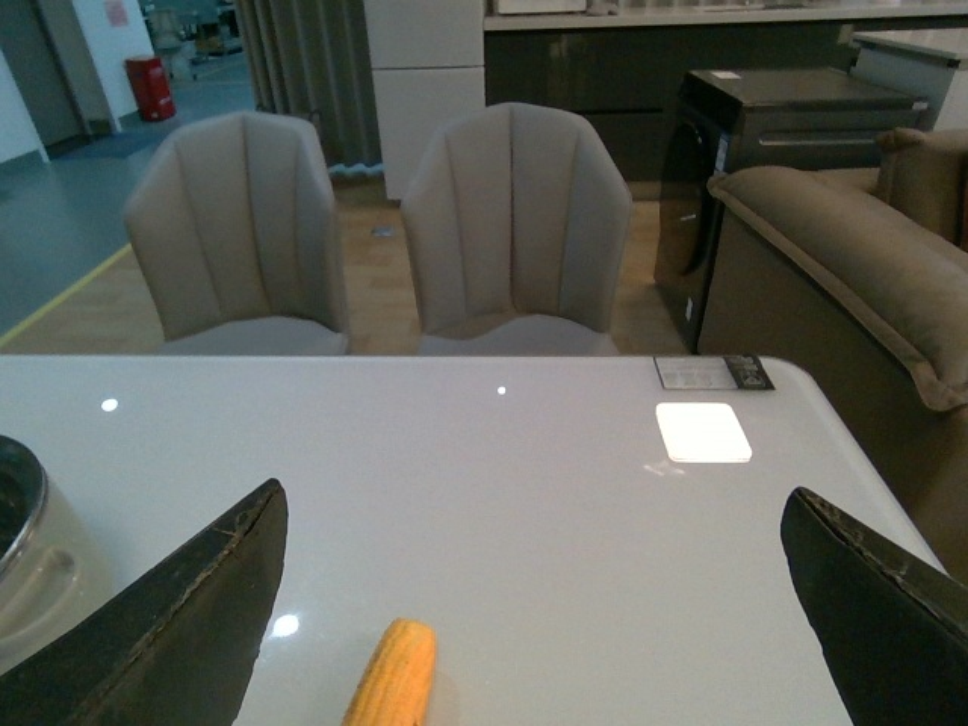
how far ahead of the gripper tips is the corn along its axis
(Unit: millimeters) 141
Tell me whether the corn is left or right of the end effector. left
